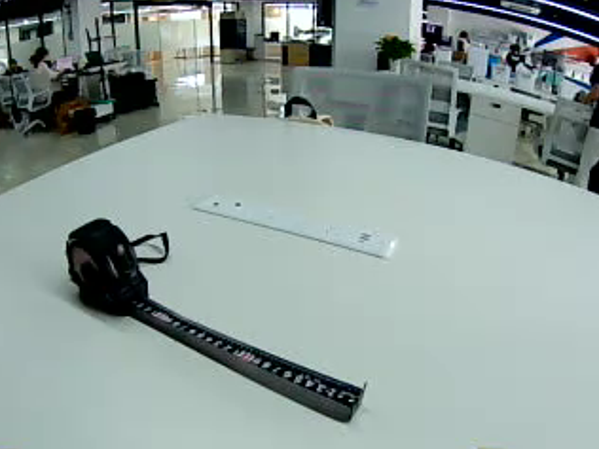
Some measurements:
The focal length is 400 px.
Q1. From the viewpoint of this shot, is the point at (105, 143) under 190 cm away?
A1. no

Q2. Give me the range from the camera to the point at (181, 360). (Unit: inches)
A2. 12.6 in

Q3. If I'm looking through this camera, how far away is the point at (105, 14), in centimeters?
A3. 521.0 cm

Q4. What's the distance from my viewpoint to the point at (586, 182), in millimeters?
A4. 2176 mm

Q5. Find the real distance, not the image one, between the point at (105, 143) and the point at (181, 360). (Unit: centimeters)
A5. 380.9 cm

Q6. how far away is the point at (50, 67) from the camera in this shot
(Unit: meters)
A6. 4.363 m

